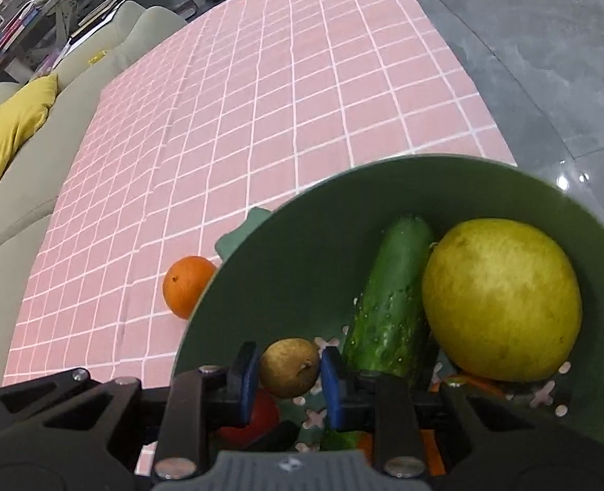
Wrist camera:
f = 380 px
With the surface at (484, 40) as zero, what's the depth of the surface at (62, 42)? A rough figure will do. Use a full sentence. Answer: Along the optical axis, the surface at (62, 42) lies beyond the surface at (484, 40) by 51 cm.
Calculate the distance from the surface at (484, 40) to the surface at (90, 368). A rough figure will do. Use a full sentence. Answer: A string stretched from the surface at (484, 40) to the surface at (90, 368) would measure 113 cm.
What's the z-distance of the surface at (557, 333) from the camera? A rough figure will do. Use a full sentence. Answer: The distance between the camera and the surface at (557, 333) comes out to 11 cm.
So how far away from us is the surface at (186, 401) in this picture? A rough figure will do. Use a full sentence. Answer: Measured from the camera, the surface at (186, 401) is 8 cm away.
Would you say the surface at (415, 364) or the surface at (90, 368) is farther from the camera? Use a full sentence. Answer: Of the surface at (415, 364) and the surface at (90, 368), the one sitting further away is the surface at (90, 368).
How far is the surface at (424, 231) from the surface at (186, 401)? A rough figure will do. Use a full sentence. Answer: The actual distance between the surface at (424, 231) and the surface at (186, 401) is close to 13 cm.
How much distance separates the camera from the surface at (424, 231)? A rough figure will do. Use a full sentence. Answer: From where the picture was taken, the surface at (424, 231) is about 17 cm away.
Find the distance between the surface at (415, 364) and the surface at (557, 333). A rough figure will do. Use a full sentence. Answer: The direct distance between the surface at (415, 364) and the surface at (557, 333) works out to 6 cm.
